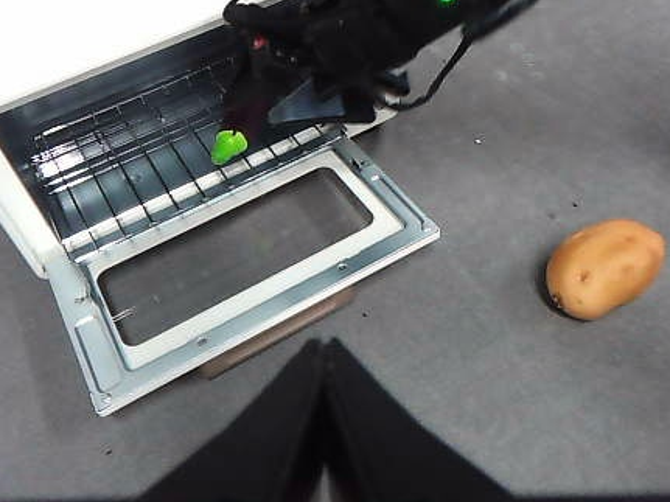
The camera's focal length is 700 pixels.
Of the two, the spot at (538, 143) and the spot at (129, 493), the one nearest the camera is the spot at (129, 493).
Of the two, the spot at (22, 288) and the spot at (636, 282), the one nearest the camera is the spot at (636, 282).
Of the two, the spot at (205, 75) and the spot at (104, 251), the one nearest the camera is the spot at (104, 251).
The spot at (39, 229) appears at a camera distance of 21.9 in.
The direct distance between the spot at (22, 288) and the spot at (104, 251) works out to 3.9 in.
